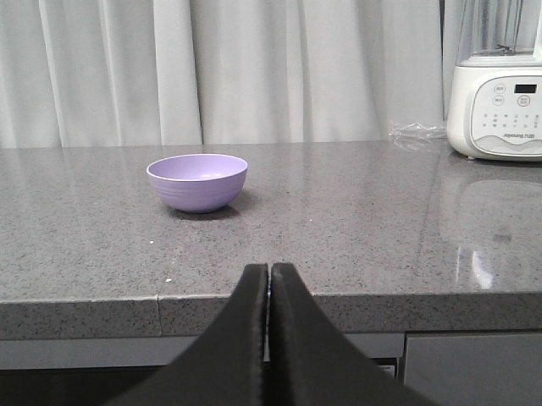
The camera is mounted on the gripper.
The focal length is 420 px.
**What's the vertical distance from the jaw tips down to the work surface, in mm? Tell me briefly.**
The drop is 137 millimetres.

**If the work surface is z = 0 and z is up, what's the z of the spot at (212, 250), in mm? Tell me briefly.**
It's 0 millimetres up.

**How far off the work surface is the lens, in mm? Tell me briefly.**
It's 204 millimetres up.

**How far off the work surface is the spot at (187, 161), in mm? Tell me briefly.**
It's 51 millimetres up.

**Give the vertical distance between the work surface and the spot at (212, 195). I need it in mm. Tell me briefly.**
Its height is 35 millimetres.

